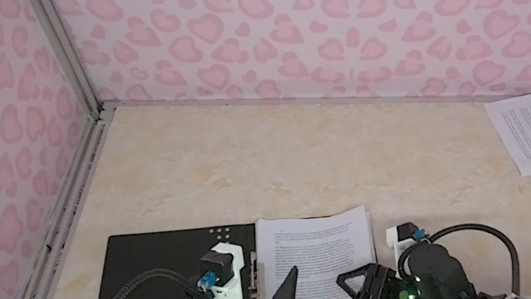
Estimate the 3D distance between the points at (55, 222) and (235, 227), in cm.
37.8
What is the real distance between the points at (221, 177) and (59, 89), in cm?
39.9
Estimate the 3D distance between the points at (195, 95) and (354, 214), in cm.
49.8
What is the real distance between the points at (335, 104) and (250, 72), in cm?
20.4
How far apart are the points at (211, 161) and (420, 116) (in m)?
0.468
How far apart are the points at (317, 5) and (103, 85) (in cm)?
53.1
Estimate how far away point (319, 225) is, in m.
1.015
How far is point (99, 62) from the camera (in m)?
1.185
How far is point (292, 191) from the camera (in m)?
1.081
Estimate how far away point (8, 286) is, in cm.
96.2
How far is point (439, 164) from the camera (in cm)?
112.6
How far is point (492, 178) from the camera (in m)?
1.104
